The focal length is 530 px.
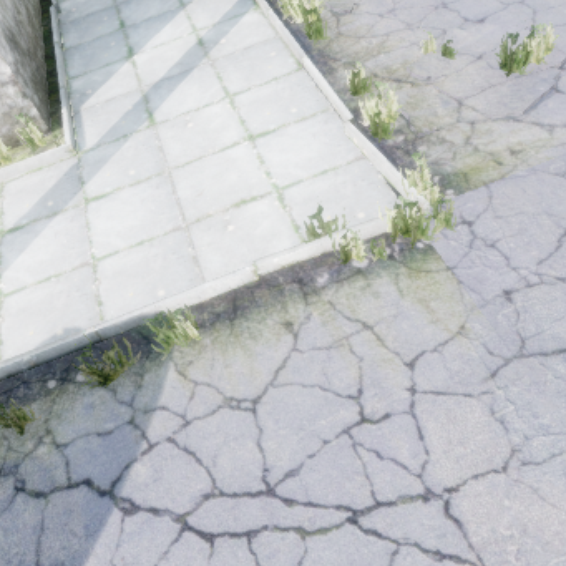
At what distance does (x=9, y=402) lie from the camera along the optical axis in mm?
4508

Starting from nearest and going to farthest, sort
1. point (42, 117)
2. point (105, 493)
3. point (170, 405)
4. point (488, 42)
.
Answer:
point (105, 493)
point (170, 405)
point (488, 42)
point (42, 117)

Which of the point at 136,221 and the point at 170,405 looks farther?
the point at 136,221

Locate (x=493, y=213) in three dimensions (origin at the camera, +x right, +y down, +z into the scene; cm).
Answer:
(186, -58, 475)

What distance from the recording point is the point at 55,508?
12.4 feet

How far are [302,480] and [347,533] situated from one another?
0.47 meters

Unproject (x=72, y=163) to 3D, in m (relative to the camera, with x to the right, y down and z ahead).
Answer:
(-2.57, -1.41, 6.71)

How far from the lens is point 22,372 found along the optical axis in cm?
470

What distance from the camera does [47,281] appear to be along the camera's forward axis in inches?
213

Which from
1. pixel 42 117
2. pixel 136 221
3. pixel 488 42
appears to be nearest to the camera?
pixel 136 221

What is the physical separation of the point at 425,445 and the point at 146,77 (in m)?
6.39

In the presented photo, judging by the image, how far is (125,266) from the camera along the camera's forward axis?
532 cm

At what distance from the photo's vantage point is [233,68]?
735 cm

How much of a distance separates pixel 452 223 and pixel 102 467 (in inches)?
140

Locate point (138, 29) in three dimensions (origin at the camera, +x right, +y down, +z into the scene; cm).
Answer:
(-223, -385, 876)

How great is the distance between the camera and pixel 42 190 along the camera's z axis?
6484mm

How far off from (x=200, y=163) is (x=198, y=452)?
3475 millimetres

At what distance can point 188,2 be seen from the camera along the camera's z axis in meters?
8.99

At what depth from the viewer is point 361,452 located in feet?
11.7

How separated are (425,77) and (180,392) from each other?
4.44m

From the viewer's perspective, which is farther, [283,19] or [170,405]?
[283,19]

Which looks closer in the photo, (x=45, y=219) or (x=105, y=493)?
(x=105, y=493)

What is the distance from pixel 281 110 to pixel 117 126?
2.16 m
